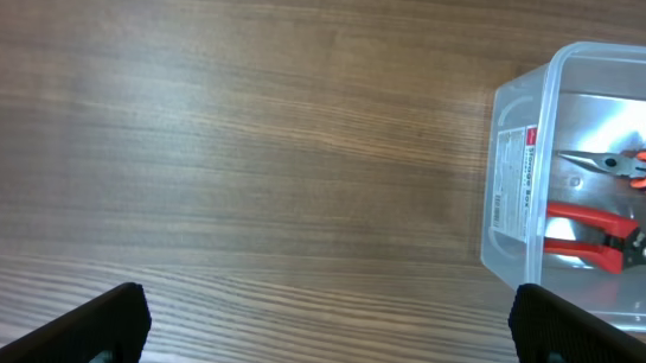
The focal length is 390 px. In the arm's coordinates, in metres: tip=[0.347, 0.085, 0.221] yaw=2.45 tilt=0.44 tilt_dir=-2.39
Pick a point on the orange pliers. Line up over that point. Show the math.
Orange pliers: at (638, 166)
Going straight down, the gripper lands at: (316, 198)
Gap right in the image ≈ 0.290 m
Gap up in the image ≈ 0.030 m
Image right, in the arm's axes = (cos(yaw), sin(yaw)) = (cos(2.45), sin(2.45)) = (-0.770, 0.638)
Image up, in the arm's axes = (-sin(yaw), cos(yaw)) = (-0.638, -0.770)
Move = gap right · image right + gap up · image up = 0.290 · (-0.770, 0.638) + 0.030 · (-0.638, -0.770) = (-0.242, 0.162) m
Goal = tip + move = (0.347, 0.085) + (-0.242, 0.162) = (0.105, 0.247) m
Distance to move = √((-0.242)² + 0.162²) = 0.291 m
Lined up before the move (within 0.02 m)? 0.291 ≥ 0.02, so no
